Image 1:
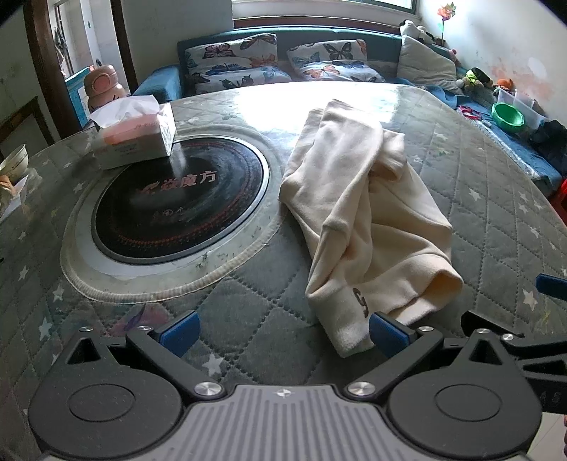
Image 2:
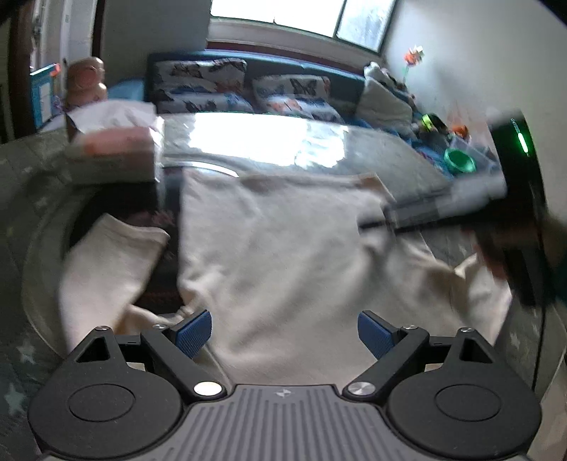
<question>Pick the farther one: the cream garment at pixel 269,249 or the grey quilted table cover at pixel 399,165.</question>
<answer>The grey quilted table cover sits farther back.</answer>
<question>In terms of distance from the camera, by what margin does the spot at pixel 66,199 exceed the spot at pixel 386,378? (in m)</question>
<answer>Around 0.178 m deeper.</answer>
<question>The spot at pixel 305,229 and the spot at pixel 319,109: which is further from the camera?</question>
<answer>I think the spot at pixel 319,109.</answer>
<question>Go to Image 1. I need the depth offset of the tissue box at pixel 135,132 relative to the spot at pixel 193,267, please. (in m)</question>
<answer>About 0.075 m further away.</answer>
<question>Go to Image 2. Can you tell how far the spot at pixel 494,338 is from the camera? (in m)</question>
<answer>0.207 m.</answer>
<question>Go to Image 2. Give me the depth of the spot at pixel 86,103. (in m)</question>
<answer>Maybe 0.271 m.</answer>
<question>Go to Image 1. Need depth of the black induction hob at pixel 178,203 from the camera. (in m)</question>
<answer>I'd say 0.279 m.</answer>
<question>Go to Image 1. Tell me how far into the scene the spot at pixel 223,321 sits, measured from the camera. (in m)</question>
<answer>I'd estimate 0.190 m.</answer>
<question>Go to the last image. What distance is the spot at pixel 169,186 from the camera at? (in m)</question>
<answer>Around 0.296 m.</answer>
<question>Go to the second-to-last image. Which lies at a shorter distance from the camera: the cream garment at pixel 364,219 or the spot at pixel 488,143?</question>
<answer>Looks like the cream garment at pixel 364,219.</answer>
